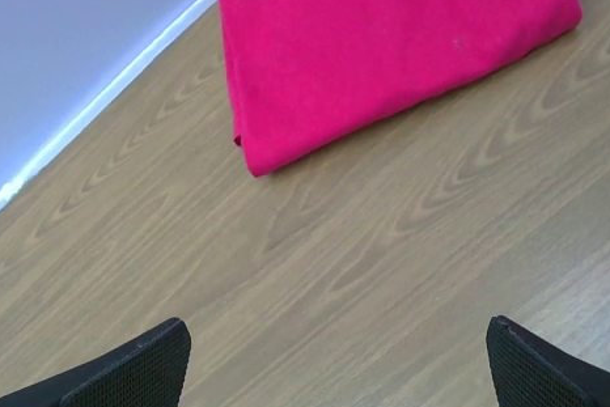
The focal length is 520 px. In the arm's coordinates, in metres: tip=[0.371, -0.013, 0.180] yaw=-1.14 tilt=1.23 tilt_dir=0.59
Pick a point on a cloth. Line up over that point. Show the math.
Cloth: pixel (342, 35)
Going straight down, the gripper lands at: (464, 380)
Error right in the image ~ -0.061 m
Error up in the image ~ 0.239 m
Image right, in the arm's axes = (cos(yaw), sin(yaw)) = (cos(-1.14), sin(-1.14)) = (0.418, -0.909)
Image up, in the arm's axes = (-sin(yaw), cos(yaw)) = (0.909, 0.418)
Move = error right * image right + error up * image up = -0.061 * (0.418, -0.909) + 0.239 * (0.909, 0.418) = (0.192, 0.155) m
New position = tip + move = (0.371, -0.013) + (0.192, 0.155) = (0.563, 0.142) m
Length of the move = sqrt(0.192**2 + 0.155**2) = 0.247 m
Already lined up (within 0.02 m)? 0.247 >= 0.02, so no
